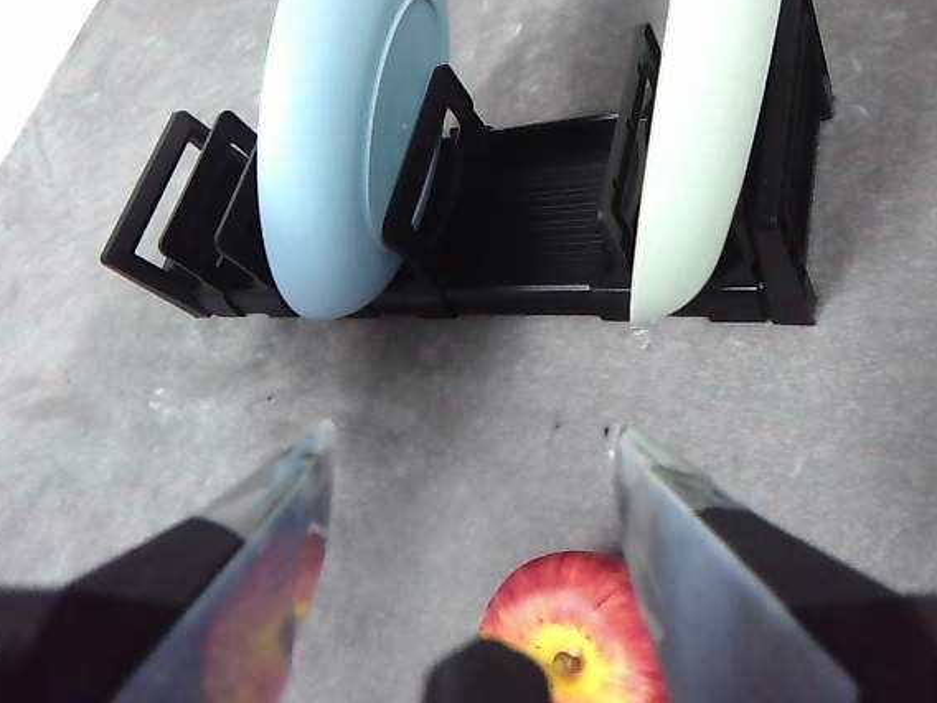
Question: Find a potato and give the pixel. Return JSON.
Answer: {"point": null}

